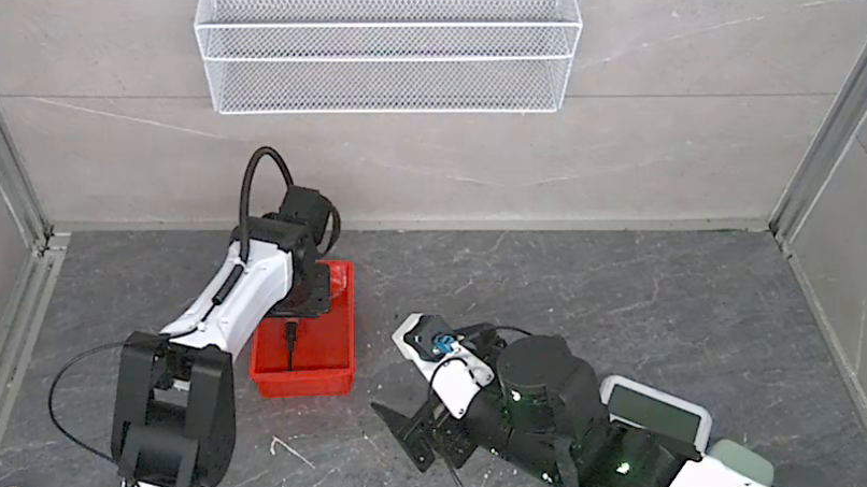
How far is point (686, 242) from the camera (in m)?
1.231
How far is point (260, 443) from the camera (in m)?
0.997
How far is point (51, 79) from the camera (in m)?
1.065
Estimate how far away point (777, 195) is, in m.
1.240
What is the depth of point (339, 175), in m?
1.193
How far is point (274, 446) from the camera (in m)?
0.990
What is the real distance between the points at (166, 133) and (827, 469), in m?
0.988
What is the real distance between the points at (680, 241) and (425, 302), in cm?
42.6
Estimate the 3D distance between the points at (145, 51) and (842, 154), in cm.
99.1
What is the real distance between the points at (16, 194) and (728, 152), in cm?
107.0
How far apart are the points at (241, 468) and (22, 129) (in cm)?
59.1
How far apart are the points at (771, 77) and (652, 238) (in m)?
0.282
